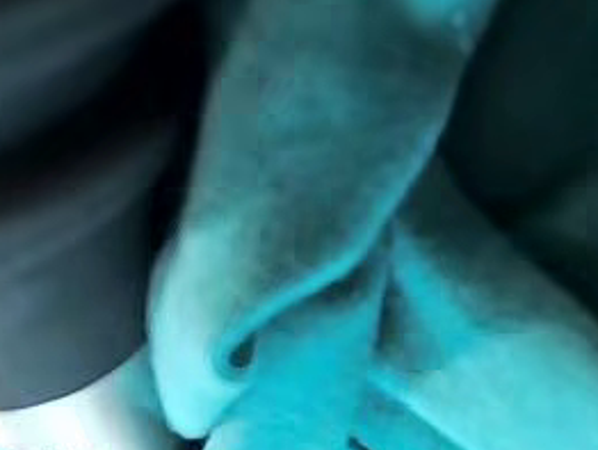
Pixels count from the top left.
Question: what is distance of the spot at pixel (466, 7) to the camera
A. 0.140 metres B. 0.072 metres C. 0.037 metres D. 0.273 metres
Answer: B

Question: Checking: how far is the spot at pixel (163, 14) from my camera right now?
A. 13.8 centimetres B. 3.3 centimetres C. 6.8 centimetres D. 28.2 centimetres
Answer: C

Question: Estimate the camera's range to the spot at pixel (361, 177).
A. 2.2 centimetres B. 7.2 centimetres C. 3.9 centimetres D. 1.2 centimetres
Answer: B

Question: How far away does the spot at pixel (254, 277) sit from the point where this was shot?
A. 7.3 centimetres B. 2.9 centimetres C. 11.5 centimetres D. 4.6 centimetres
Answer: A

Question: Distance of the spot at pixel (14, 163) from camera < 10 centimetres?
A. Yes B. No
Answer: A

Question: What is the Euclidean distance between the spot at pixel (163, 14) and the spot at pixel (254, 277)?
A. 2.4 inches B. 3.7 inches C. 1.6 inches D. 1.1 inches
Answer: D

